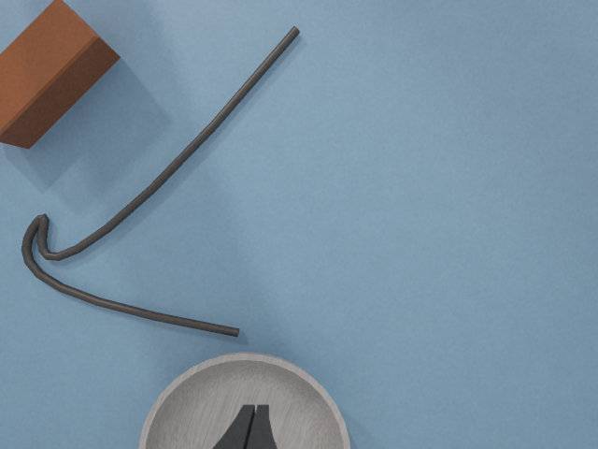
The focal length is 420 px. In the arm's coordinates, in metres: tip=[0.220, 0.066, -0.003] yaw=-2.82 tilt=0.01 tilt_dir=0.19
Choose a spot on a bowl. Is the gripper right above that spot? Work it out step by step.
Bowl: pixel (234, 384)
Going straight down, the gripper lands at: (266, 361)
Offset right in the image: about -0.017 m
Offset up in the image: about -0.017 m
Image right, in the arm's axes = (cos(yaw), sin(yaw)) = (cos(-2.82), sin(-2.82)) = (-0.949, -0.316)
Image up, in the arm's axes = (-sin(yaw), cos(yaw)) = (0.316, -0.949)
Move = offset right * image right + offset up * image up = -0.017 * (-0.949, -0.316) + (-0.017) * (0.316, -0.949) = (0.011, 0.022) m
Goal = tip + move = (0.220, 0.066) + (0.011, 0.022) = (0.231, 0.088) m
Distance to move = sqrt(0.011^2 + 0.022^2) = 0.025 m
Lined up (within 0.02 m)? 0.025 >= 0.02, so no
